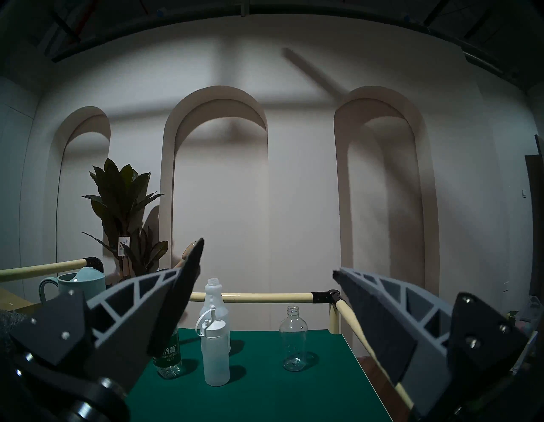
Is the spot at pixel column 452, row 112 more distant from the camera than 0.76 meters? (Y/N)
Y.
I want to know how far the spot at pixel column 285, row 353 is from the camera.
0.42 meters.
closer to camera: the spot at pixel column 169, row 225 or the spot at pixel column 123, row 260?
The spot at pixel column 123, row 260.
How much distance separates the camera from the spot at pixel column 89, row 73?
1.59 meters.
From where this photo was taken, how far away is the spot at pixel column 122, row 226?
1.29 meters.
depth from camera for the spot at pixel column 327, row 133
1.50 meters.
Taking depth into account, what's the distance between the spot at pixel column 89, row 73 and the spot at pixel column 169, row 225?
1.78 meters.
